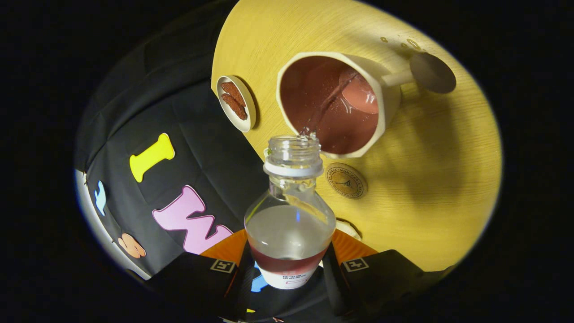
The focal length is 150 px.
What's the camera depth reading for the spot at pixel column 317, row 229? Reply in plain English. 3.2 inches.
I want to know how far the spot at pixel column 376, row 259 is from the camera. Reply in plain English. Depth: 2.5 inches.
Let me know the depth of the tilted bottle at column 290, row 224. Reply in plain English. I'd say 3.2 inches.
